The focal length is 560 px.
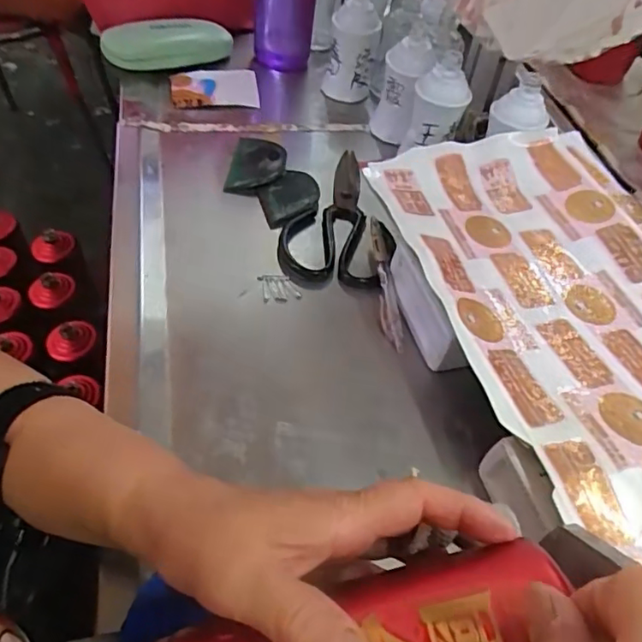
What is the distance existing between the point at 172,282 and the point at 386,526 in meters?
0.301

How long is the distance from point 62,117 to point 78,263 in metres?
0.691

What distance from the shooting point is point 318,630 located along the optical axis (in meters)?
0.194

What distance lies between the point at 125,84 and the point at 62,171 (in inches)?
41.98

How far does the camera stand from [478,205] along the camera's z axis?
0.500 meters

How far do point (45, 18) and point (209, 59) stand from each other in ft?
2.948

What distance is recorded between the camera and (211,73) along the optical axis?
65.1 cm

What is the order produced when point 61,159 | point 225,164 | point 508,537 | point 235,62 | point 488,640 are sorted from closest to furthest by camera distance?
point 488,640
point 508,537
point 225,164
point 235,62
point 61,159

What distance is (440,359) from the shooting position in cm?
42.5

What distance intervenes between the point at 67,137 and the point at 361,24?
1.352 meters

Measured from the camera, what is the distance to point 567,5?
0.468 meters

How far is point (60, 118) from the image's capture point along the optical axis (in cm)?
167.6

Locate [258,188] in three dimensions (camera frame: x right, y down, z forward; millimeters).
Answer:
(-60, -128, 546)

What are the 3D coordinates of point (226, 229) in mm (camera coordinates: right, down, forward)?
(-87, -84, 516)

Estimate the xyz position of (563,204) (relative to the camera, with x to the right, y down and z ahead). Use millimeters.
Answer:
(218, -105, 505)

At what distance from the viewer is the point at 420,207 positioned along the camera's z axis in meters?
0.480

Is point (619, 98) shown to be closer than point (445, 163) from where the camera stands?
No

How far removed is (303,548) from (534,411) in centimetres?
19.7

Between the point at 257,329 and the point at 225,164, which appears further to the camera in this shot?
the point at 225,164

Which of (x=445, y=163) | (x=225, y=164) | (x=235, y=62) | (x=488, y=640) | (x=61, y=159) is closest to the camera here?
(x=488, y=640)

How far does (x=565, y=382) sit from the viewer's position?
0.377 m

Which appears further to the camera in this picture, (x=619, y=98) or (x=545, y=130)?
(x=619, y=98)

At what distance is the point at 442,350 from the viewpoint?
41.7cm
